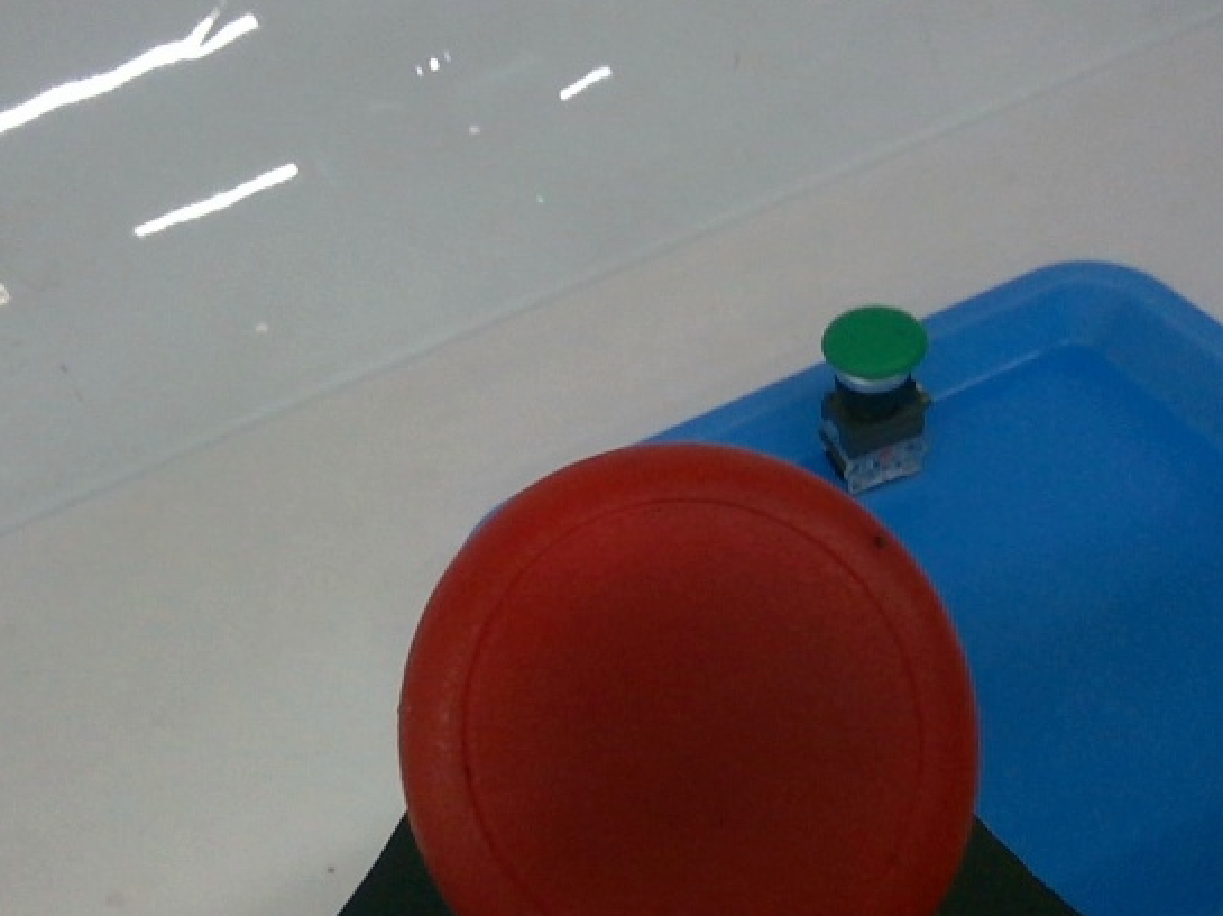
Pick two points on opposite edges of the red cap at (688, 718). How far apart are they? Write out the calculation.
Real size ≈ 4.0 cm
Endpoints: (400, 718), (977, 718)
Apparent size = 977 - 400 = 577 px
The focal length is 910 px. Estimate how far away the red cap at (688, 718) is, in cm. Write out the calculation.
Distance = focal length * real size / apparent size = 910 * 4.0 / 577 = 6.3 cm
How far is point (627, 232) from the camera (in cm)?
53.8
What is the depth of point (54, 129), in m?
0.453
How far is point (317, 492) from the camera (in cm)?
47.6
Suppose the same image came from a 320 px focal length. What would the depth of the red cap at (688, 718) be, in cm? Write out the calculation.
Distance = focal length * real size / apparent size = 320 * 4.0 / 577 = 2.2 cm
